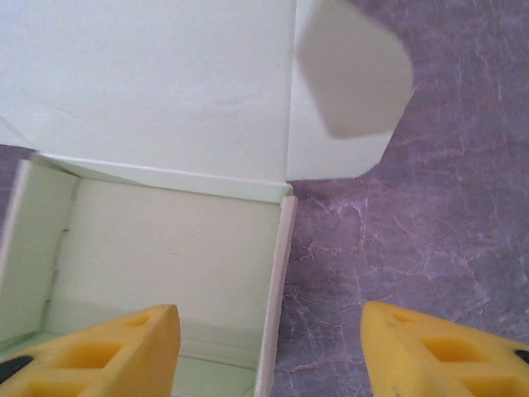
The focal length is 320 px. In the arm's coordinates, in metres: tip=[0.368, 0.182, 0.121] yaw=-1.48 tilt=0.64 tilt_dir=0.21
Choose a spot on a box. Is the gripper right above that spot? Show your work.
Box: at (195, 215)
Where the gripper would land: (281, 291)
Offset right in the picture ≈ -0.056 m
Offset up in the picture ≈ 0.043 m
Picture right, in the arm's axes = (cos(yaw), sin(yaw)) = (cos(-1.48), sin(-1.48)) = (0.091, -0.996)
Picture up, in the arm's axes = (-sin(yaw), cos(yaw)) = (0.996, 0.091)
Move = offset right × picture right + offset up × picture up = -0.056 × (0.091, -0.996) + 0.043 × (0.996, 0.091) = (0.038, 0.060) m
Goal = tip + move = (0.368, 0.182) + (0.038, 0.060) = (0.406, 0.242) m
Length of the move = √(0.038² + 0.060²) = 0.071 m
Lined up (within 0.02 m)? 0.071 ≥ 0.02, so no
